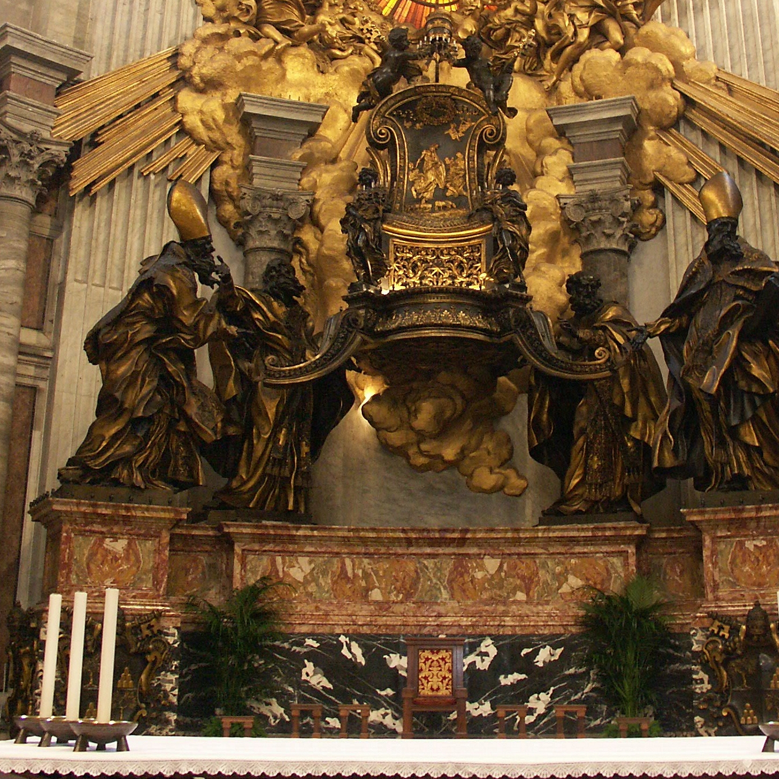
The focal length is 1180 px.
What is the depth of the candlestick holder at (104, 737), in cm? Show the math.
Opposite edges: (73, 728), (135, 728)
Actual size ≈ 21.6 cm
Apparent size = 135 − 73 = 62 px
Depth = focal length × actual size ÷ apparent size = 1180 × 21.6 ÷ 62 = 411.1 cm
